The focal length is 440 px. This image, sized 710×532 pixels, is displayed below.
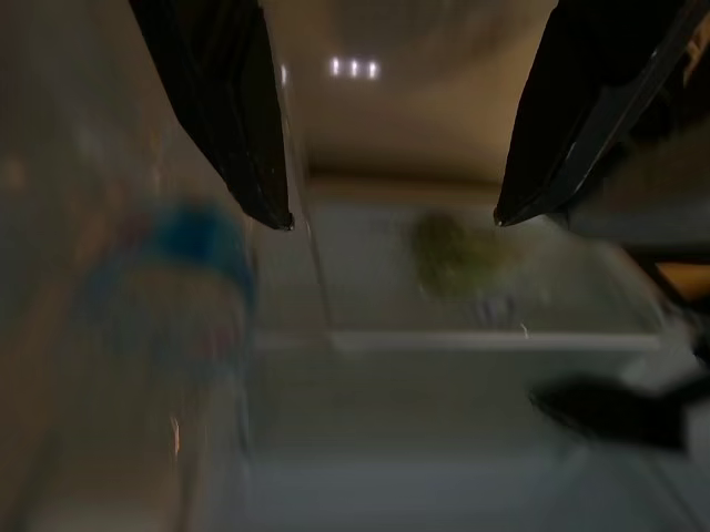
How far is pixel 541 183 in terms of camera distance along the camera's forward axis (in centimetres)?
8.6

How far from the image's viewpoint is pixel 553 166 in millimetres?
81

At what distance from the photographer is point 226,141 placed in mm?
77

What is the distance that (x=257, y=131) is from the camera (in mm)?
81

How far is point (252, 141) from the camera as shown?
7.9cm

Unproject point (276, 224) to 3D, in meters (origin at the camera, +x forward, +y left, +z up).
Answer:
(0.105, 0.019, 0.013)

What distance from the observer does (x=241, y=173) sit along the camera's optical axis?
0.274 ft

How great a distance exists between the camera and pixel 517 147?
9.7 centimetres

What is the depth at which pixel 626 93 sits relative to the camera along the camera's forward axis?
0.220 feet

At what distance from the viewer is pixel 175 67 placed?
67mm
